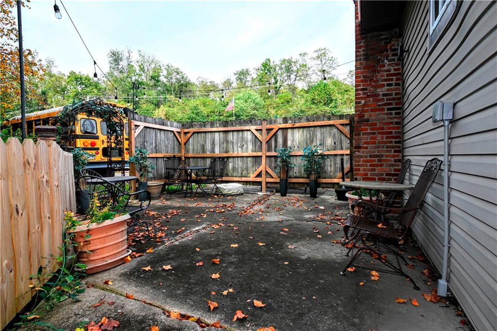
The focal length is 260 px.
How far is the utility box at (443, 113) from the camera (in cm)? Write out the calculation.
Endpoints: (432, 111), (453, 111)
True size ≈ 14.3 cm
Size in the image = 453 − 432 = 21 px
Depth = focal length × true size / size in the image = 260 × 14.3 / 21 = 177.0 cm
